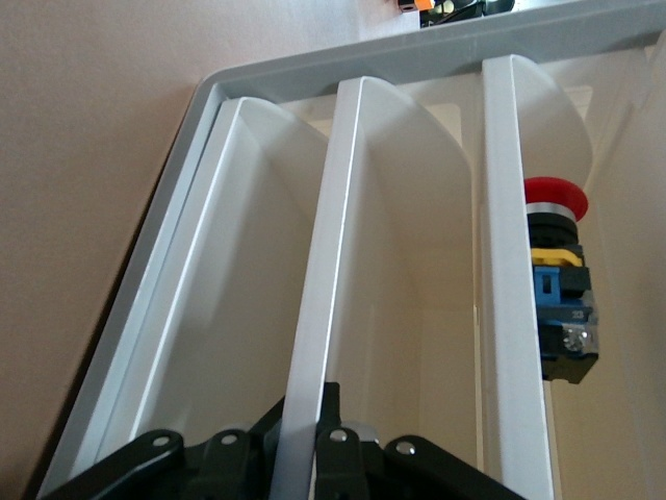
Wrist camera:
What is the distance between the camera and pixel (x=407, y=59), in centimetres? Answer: 18.6 cm.
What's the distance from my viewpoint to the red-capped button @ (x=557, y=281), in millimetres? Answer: 142 mm.
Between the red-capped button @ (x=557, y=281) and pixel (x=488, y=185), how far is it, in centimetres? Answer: 4.2 cm.
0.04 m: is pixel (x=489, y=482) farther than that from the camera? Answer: Yes.
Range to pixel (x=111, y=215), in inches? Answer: 6.5 in.
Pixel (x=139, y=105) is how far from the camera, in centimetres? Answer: 17.9 cm.
